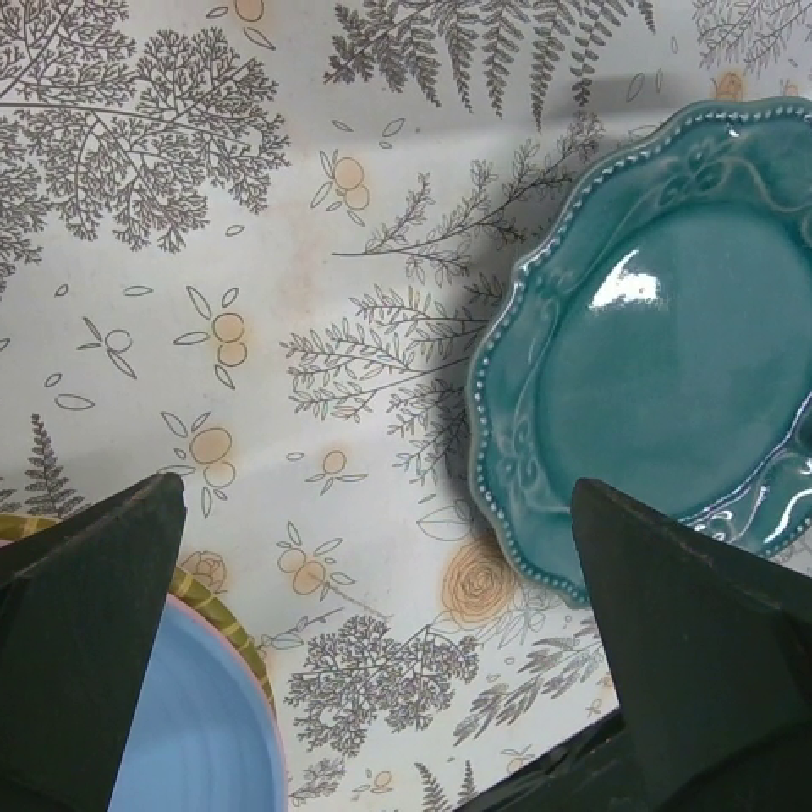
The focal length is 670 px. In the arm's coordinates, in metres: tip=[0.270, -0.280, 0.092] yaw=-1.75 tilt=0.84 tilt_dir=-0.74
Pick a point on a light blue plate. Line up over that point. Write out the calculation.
Light blue plate: at (202, 751)
Where the gripper would land: (262, 430)
Offset right in the picture ≈ -0.030 m
Offset up in the picture ≈ -0.090 m
Picture right, in the arm's axes = (cos(yaw), sin(yaw)) = (cos(-1.75), sin(-1.75)) = (-0.178, -0.984)
Picture up, in the arm's axes = (-sin(yaw), cos(yaw)) = (0.984, -0.178)
Move = offset right × picture right + offset up × picture up = -0.030 × (-0.178, -0.984) + (-0.090) × (0.984, -0.178) = (-0.083, 0.046) m
Target = tip + move = (0.270, -0.280) + (-0.083, 0.046) = (0.187, -0.234) m
Distance to move = √((-0.083)² + 0.046²) = 0.095 m
Already lined up (within 0.02 m)? 0.095 ≥ 0.02, so no
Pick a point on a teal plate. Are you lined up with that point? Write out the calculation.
Teal plate: at (718, 296)
Where the gripper would land: (262, 430)
Offset right in the picture ≈ 0.173 m
Offset up in the picture ≈ 0.042 m
Picture right, in the arm's axes = (cos(yaw), sin(yaw)) = (cos(-1.75), sin(-1.75)) = (-0.178, -0.984)
Picture up, in the arm's axes = (-sin(yaw), cos(yaw)) = (0.984, -0.178)
Move = offset right × picture right + offset up × picture up = 0.173 × (-0.178, -0.984) + 0.042 × (0.984, -0.178) = (0.011, -0.178) m
Target = tip + move = (0.270, -0.280) + (0.011, -0.178) = (0.281, -0.458) m
Distance to move = √(0.011² + (-0.178)²) = 0.178 m
Lined up (within 0.02 m)? 0.178 ≥ 0.02, so no
